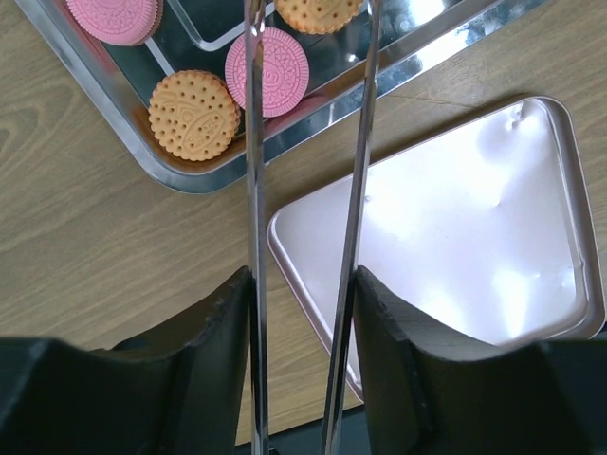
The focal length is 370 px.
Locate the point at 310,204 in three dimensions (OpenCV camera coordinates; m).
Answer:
(0.002, -0.016, 0.234)

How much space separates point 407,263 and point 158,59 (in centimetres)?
19.4

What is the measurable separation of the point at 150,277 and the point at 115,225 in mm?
43

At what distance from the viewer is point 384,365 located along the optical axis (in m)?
0.085

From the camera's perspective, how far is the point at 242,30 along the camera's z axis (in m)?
0.195

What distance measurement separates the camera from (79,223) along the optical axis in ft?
0.792

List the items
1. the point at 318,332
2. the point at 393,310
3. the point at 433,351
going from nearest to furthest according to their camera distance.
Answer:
the point at 433,351
the point at 393,310
the point at 318,332

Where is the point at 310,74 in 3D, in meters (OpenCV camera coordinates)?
(0.002, -0.086, 0.203)

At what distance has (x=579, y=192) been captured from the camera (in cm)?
22.7

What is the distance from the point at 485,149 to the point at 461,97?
34 millimetres

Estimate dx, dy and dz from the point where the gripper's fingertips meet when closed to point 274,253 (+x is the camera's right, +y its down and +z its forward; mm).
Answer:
(-20, -2, 98)

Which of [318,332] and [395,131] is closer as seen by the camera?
[395,131]

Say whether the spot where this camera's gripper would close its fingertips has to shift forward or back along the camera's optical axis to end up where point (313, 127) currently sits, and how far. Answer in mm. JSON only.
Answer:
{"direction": "forward", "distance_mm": 56}

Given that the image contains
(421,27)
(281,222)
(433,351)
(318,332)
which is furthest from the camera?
(318,332)

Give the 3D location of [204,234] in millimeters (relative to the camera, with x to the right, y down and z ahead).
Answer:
(-67, 3, 244)

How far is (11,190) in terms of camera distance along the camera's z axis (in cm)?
23.2

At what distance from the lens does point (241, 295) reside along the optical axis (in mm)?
116

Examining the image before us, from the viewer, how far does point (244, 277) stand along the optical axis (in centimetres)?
13.1

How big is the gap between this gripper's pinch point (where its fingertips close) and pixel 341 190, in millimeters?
94

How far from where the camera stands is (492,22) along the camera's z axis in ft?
0.602

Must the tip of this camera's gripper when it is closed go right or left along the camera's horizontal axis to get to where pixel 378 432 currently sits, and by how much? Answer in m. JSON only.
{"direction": "right", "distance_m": 0.020}

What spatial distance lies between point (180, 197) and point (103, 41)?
0.093 meters

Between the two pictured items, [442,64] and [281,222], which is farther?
[281,222]

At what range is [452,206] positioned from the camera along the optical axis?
233 millimetres

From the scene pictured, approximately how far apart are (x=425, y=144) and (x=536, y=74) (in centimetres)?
6.9

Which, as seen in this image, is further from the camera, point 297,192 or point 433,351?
point 297,192

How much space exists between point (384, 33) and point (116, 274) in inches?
9.02
